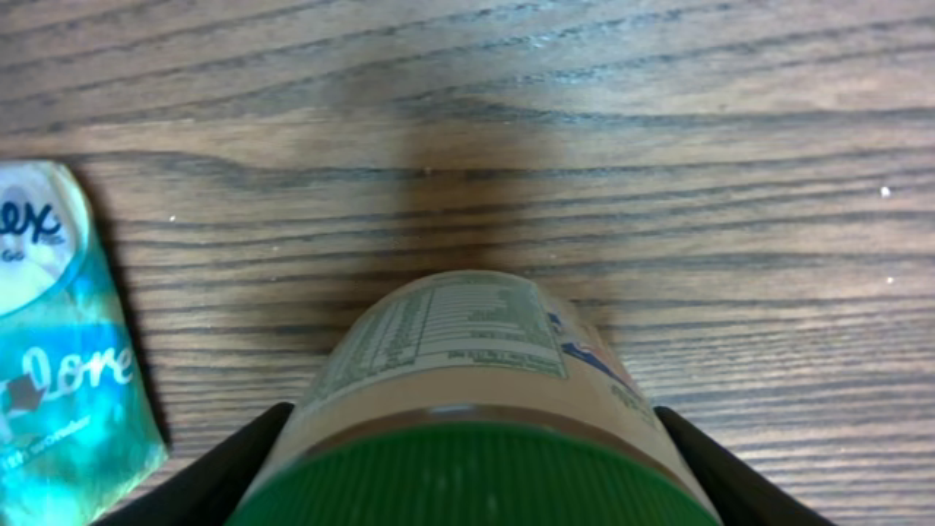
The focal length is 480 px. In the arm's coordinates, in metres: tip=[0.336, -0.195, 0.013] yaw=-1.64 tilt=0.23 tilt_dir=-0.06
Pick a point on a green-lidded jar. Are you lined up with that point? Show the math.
Green-lidded jar: at (472, 421)
Where the gripper would land: (464, 385)
Gap right in the image ≈ 0.001 m
Gap up in the image ≈ 0.022 m (measured parallel to the ground, though from here the point appears below the landing spot)
Image right, in the arm's axes = (cos(yaw), sin(yaw)) = (cos(-1.64), sin(-1.64)) = (-0.069, -0.998)
Image up, in the arm's axes = (-sin(yaw), cos(yaw)) = (0.998, -0.069)
Move = gap right * image right + gap up * image up = 0.001 * (-0.069, -0.998) + 0.022 * (0.998, -0.069) = (0.022, -0.003) m
New position = tip + move = (0.336, -0.195) + (0.022, -0.003) = (0.358, -0.198) m
Length of the move = sqrt(0.022^2 + (-0.003)^2) = 0.022 m
Lined up (within 0.02 m)? 0.022 >= 0.02, so no
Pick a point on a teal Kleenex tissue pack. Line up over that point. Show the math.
Teal Kleenex tissue pack: at (82, 447)
Where the gripper would land: (464, 385)
Gap right in the image ≈ -0.077 m
Gap up in the image ≈ -0.004 m
Image right, in the arm's axes = (cos(yaw), sin(yaw)) = (cos(-1.64), sin(-1.64)) = (-0.069, -0.998)
Image up, in the arm's axes = (-sin(yaw), cos(yaw)) = (0.998, -0.069)
Move = gap right * image right + gap up * image up = -0.077 * (-0.069, -0.998) + (-0.004) * (0.998, -0.069) = (0.001, 0.077) m
New position = tip + move = (0.336, -0.195) + (0.001, 0.077) = (0.337, -0.118) m
Length of the move = sqrt(0.001^2 + 0.077^2) = 0.077 m
Lined up before moving (within 0.02 m)? 0.077 >= 0.02, so no
